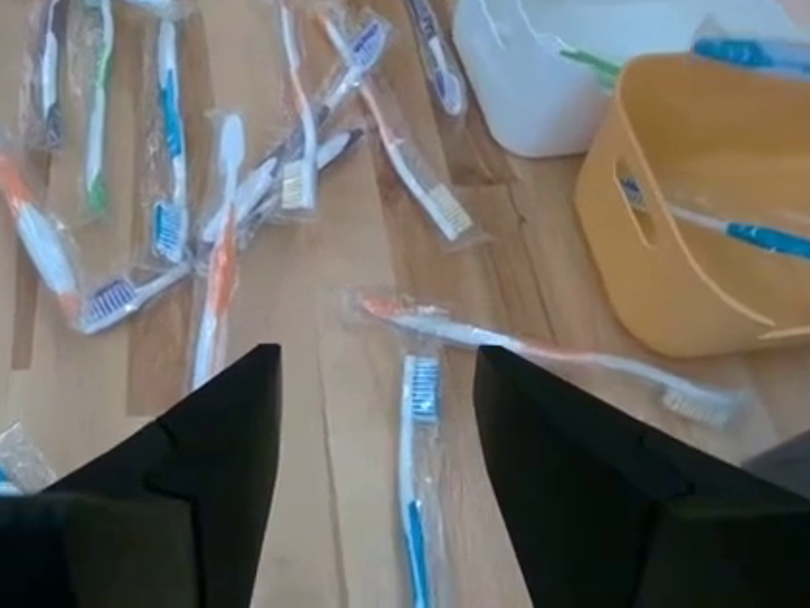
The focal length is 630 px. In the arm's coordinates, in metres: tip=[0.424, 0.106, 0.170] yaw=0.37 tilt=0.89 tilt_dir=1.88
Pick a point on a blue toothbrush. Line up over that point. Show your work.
Blue toothbrush: at (415, 527)
Where the gripper would land: (313, 522)
Gap right in the picture ≈ 0.043 m
Gap up in the picture ≈ -0.002 m
Picture right, in the arm's axes = (cos(yaw), sin(yaw)) = (cos(0.37), sin(0.37)) = (0.932, 0.362)
Picture up, in the arm's axes = (-sin(yaw), cos(yaw)) = (-0.362, 0.932)
Move = gap right × picture right + gap up × picture up = 0.043 × (0.932, 0.362) + (-0.002) × (-0.362, 0.932) = (0.041, 0.014) m
Target = tip + move = (0.424, 0.106) + (0.041, 0.014) = (0.465, 0.120) m
Distance to move = √(0.041² + 0.014²) = 0.043 m
Lined up before the move (within 0.02 m)? 0.043 ≥ 0.02, so no
